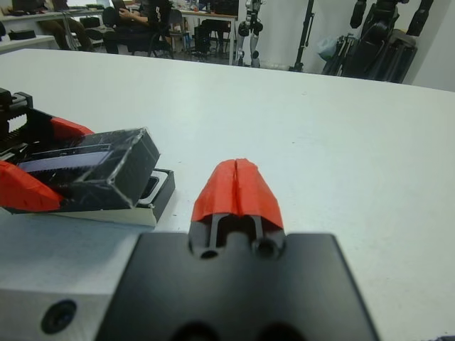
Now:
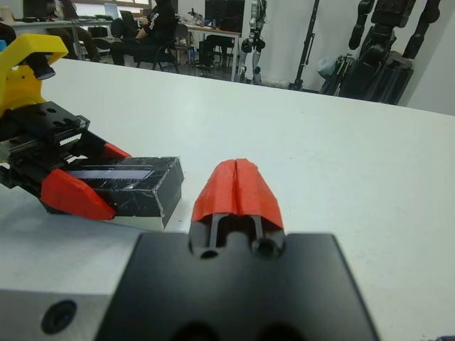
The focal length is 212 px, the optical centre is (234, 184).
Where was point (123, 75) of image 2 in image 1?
[113, 63]
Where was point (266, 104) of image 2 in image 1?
[265, 88]
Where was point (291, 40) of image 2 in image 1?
[289, 21]
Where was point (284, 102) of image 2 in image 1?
[284, 85]
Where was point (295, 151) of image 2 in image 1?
[297, 136]
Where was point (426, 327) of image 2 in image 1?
out of view
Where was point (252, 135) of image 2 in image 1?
[251, 120]
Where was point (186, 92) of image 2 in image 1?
[181, 78]
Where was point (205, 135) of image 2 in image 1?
[202, 122]
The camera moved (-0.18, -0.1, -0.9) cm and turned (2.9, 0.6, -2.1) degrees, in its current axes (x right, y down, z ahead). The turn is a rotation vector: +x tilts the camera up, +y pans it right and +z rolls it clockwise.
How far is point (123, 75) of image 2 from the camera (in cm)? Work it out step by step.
Match in image 1: (113, 63)
Lens distortion: small
With the camera's turn undone = (113, 63) rotated by (-2.9, -0.6, 2.1) degrees = (118, 72)
Disparity in x = 118 − 123 = -5 px, too small to triangulate
Depth ≈ 44.2 cm
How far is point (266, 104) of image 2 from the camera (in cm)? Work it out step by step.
Match in image 1: (265, 88)
Lens distortion: small
With the camera's turn undone = (265, 88) rotated by (-2.9, -0.6, 2.1) degrees = (265, 102)
Disparity in y = 102 − 104 = -2 px, too small to triangulate
Depth ≈ 38.3 cm
